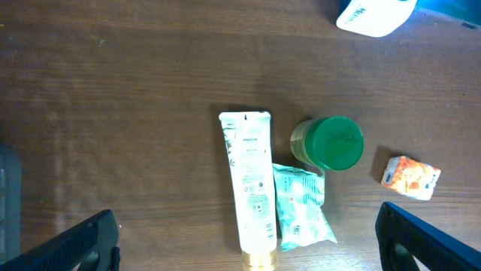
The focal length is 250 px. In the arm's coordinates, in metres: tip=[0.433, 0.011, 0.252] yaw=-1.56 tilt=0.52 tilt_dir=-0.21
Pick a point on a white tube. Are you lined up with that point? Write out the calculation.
White tube: at (246, 125)
Going straight down, the gripper lands at: (217, 168)
Offset right in the picture ≈ 0.039 m
Offset up in the picture ≈ 0.062 m
Picture right, in the arm's axes = (cos(yaw), sin(yaw)) = (cos(-1.56), sin(-1.56)) = (0.011, -1.000)
Picture up, in the arm's axes = (-sin(yaw), cos(yaw)) = (1.000, 0.011)
Move = offset right × picture right + offset up × picture up = 0.039 × (0.011, -1.000) + 0.062 × (1.000, 0.011) = (0.062, -0.038) m
New position = tip + move = (0.433, 0.011) + (0.062, -0.038) = (0.495, -0.027) m
Length of the move = √(0.062² + (-0.038)²) = 0.073 m
Lined up (within 0.02 m)? 0.073 ≥ 0.02, so no
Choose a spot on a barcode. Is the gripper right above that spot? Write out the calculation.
Barcode: at (269, 224)
Going straight down, the gripper lands at: (217, 168)
Offset right in the picture ≈ 0.068 m
Offset up in the picture ≈ -0.071 m
Picture right, in the arm's axes = (cos(yaw), sin(yaw)) = (cos(-1.56), sin(-1.56)) = (0.011, -1.000)
Picture up, in the arm's axes = (-sin(yaw), cos(yaw)) = (1.000, 0.011)
Move = offset right × picture right + offset up × picture up = 0.068 × (0.011, -1.000) + (-0.071) × (1.000, 0.011) = (-0.070, -0.069) m
New position = tip + move = (0.433, 0.011) + (-0.070, -0.069) = (0.363, -0.058) m
Length of the move = √((-0.070)² + (-0.069)²) = 0.098 m
Lined up (within 0.02 m)? 0.098 ≥ 0.02, so no
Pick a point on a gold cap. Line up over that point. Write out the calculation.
Gold cap: at (264, 259)
Going straight down, the gripper lands at: (217, 168)
Offset right in the picture ≈ 0.062 m
Offset up in the picture ≈ -0.114 m
Picture right, in the arm's axes = (cos(yaw), sin(yaw)) = (cos(-1.56), sin(-1.56)) = (0.011, -1.000)
Picture up, in the arm's axes = (-sin(yaw), cos(yaw)) = (1.000, 0.011)
Move = offset right × picture right + offset up × picture up = 0.062 × (0.011, -1.000) + (-0.114) × (1.000, 0.011) = (-0.113, -0.063) m
New position = tip + move = (0.433, 0.011) + (-0.113, -0.063) = (0.320, -0.052) m
Length of the move = √((-0.113)² + (-0.063)²) = 0.129 m
Lined up already (within 0.02 m)? 0.129 ≥ 0.02, so no
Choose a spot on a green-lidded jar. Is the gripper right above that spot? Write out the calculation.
Green-lidded jar: at (326, 138)
Going straight down, the gripper lands at: (217, 168)
Offset right in the picture ≈ 0.125 m
Offset up in the picture ≈ 0.042 m
Picture right, in the arm's axes = (cos(yaw), sin(yaw)) = (cos(-1.56), sin(-1.56)) = (0.011, -1.000)
Picture up, in the arm's axes = (-sin(yaw), cos(yaw)) = (1.000, 0.011)
Move = offset right × picture right + offset up × picture up = 0.125 × (0.011, -1.000) + 0.042 × (1.000, 0.011) = (0.043, -0.125) m
New position = tip + move = (0.433, 0.011) + (0.043, -0.125) = (0.476, -0.114) m
Length of the move = √(0.043² + (-0.125)²) = 0.132 m
Lined up (within 0.02 m)? 0.132 ≥ 0.02, so no
